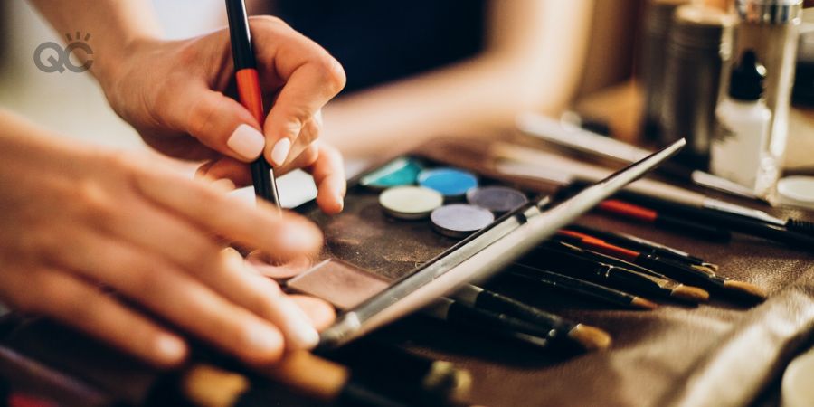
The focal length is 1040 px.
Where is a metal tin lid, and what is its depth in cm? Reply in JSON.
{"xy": [702, 27], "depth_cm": 64.5}
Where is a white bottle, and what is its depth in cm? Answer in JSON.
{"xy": [743, 129], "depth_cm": 59.9}
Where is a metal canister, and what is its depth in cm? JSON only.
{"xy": [695, 77], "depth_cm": 65.7}
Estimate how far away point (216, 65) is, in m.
0.55
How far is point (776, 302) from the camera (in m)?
0.48
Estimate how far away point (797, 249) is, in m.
0.53
